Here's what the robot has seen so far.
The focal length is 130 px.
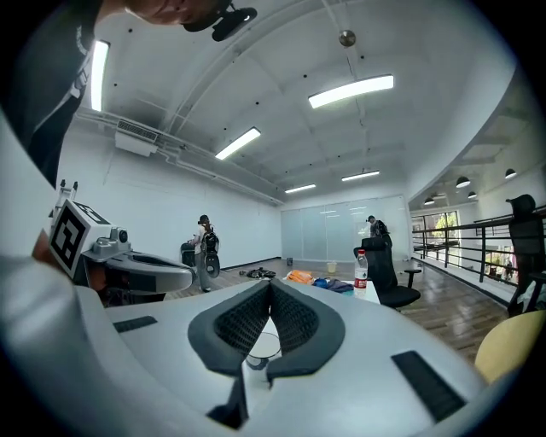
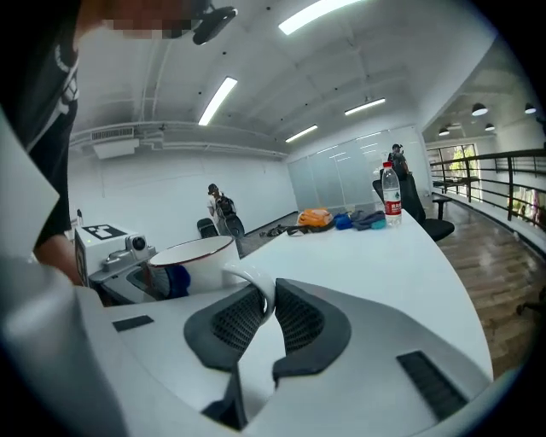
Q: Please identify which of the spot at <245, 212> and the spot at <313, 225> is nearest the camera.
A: spot at <313, 225>
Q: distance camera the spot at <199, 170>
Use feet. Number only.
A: 11.0
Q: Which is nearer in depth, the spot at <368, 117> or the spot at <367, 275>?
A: spot at <367, 275>
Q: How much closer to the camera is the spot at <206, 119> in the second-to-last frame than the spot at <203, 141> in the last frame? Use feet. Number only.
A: 2.1
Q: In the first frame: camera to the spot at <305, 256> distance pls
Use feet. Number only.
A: 17.9
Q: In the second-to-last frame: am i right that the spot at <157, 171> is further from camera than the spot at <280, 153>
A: no
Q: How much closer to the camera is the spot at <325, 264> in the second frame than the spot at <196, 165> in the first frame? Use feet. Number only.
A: 9.4
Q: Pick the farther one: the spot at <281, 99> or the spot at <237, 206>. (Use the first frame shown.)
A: spot at <237, 206>
